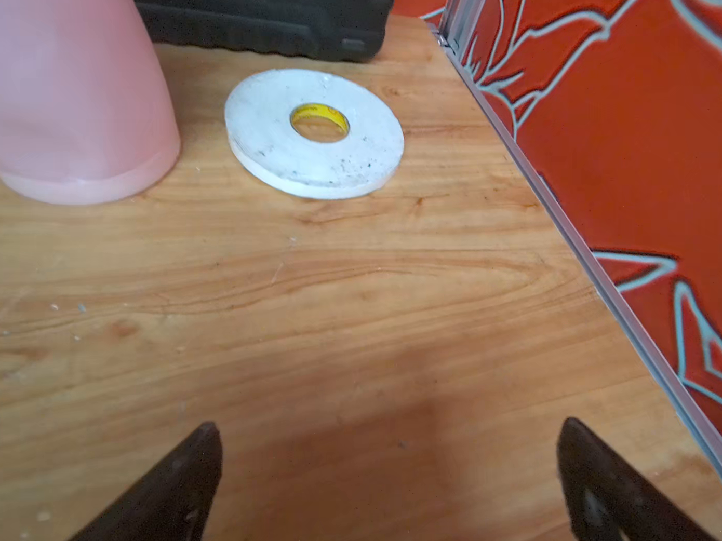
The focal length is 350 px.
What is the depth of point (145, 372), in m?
0.14
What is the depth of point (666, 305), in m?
0.26
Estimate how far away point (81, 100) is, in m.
0.15
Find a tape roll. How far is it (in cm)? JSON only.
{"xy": [345, 168], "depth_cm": 23.1}
